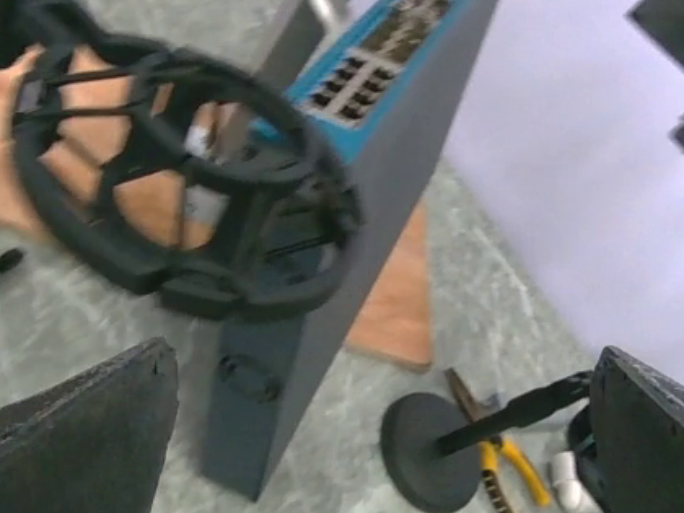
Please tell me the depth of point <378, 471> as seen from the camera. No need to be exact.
0.58 meters.
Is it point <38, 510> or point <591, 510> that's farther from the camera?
Point <591, 510>.
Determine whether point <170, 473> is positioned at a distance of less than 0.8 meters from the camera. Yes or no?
Yes.
